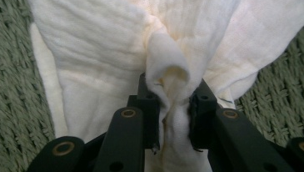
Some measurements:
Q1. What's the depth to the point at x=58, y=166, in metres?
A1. roughly 0.053 m

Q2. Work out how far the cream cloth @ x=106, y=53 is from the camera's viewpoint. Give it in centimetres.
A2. roughly 9.8 cm

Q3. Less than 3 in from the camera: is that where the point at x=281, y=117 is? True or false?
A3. false

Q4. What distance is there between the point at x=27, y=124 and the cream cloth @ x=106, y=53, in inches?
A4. roughly 2.6 in

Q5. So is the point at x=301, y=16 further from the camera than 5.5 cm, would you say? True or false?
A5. true

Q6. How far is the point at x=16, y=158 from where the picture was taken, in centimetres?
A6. roughly 11.2 cm

